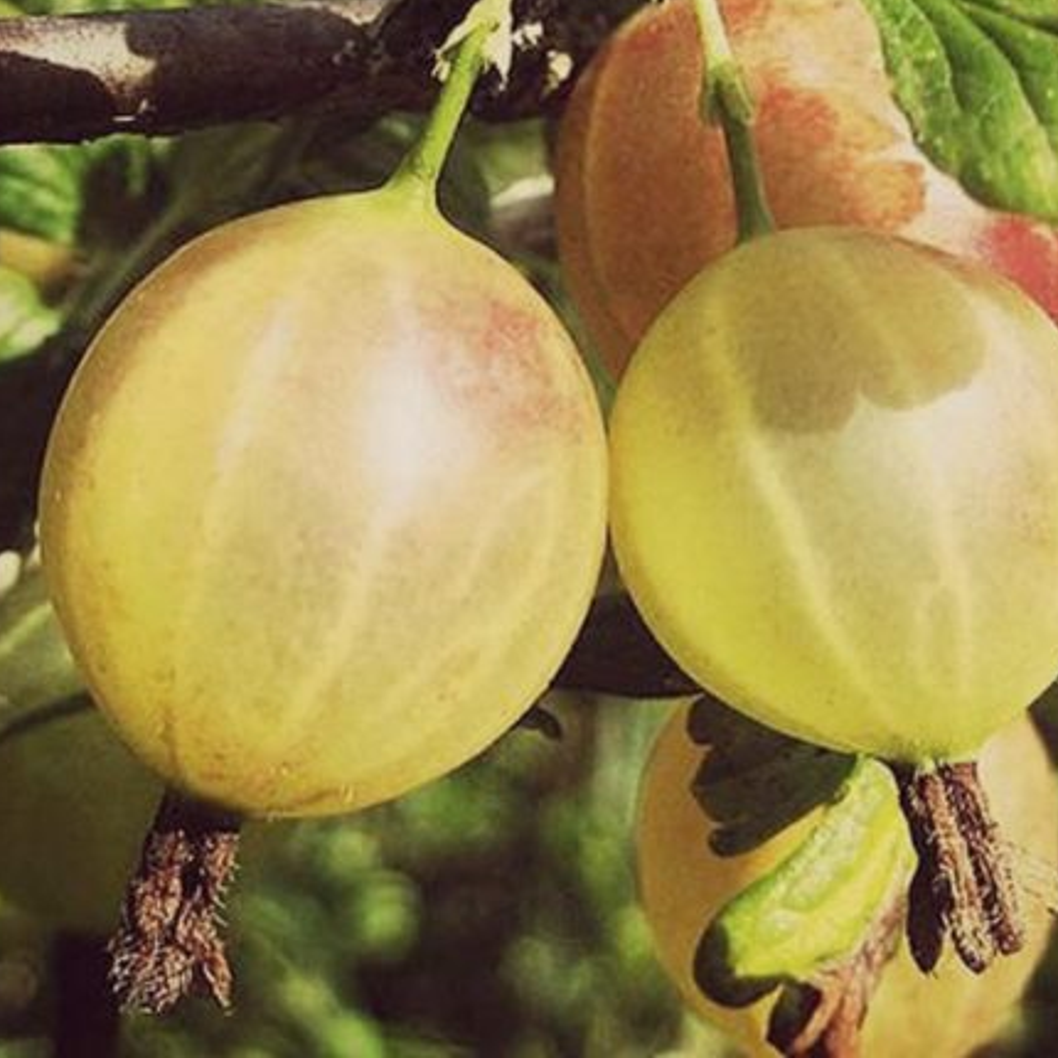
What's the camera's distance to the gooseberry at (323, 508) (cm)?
about 10.9 centimetres

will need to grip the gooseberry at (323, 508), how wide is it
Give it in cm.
about 1.9 centimetres

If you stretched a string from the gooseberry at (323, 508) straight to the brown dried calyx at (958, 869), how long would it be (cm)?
about 2.4 centimetres

